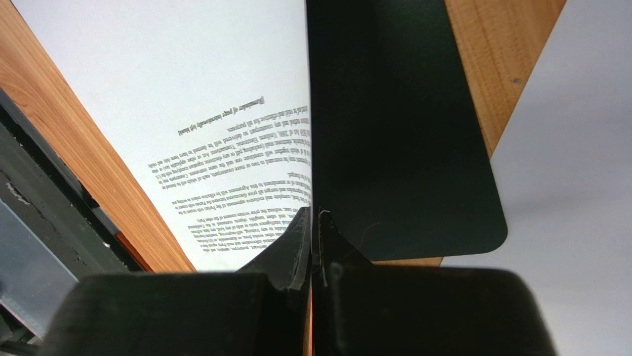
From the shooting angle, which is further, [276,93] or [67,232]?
[67,232]

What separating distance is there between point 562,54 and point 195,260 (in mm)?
257

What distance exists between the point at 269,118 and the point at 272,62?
0.028 meters

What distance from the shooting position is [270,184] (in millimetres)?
180

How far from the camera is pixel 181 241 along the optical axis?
250 mm

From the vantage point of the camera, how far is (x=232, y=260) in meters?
0.234

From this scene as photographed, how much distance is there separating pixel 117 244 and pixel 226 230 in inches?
6.76

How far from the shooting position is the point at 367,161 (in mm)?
144

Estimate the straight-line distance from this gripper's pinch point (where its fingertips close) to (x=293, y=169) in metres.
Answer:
0.030

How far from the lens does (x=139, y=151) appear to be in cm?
21.2

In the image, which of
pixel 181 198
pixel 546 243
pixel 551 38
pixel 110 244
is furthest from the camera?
pixel 110 244

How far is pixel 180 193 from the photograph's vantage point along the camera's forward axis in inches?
8.56

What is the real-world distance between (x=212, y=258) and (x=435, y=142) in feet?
0.616

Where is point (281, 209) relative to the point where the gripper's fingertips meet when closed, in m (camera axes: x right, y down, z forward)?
(-0.017, 0.002, 0.038)

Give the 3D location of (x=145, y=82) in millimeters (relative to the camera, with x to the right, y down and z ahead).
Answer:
(-94, -53, 178)

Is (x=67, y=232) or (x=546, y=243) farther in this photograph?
(x=67, y=232)

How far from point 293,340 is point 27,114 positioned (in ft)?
0.983

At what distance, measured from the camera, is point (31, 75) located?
0.719ft

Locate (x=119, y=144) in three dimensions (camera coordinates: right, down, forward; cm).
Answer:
(-13.2, -2.2, 21.7)

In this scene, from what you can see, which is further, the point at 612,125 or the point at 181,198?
the point at 181,198

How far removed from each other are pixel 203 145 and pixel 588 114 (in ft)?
0.572

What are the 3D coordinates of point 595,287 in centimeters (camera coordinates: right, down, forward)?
(12.1, 4.7, 13.5)

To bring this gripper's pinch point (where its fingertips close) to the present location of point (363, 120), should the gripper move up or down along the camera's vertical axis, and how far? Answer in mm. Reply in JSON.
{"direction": "up", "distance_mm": 41}

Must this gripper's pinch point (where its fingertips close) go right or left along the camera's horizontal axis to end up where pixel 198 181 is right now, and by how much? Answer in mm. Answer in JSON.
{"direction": "left", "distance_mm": 72}

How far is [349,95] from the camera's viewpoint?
13.1 cm

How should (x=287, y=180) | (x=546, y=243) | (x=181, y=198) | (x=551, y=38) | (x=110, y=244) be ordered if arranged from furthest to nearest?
(x=110, y=244)
(x=181, y=198)
(x=287, y=180)
(x=546, y=243)
(x=551, y=38)

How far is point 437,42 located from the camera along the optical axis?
110mm
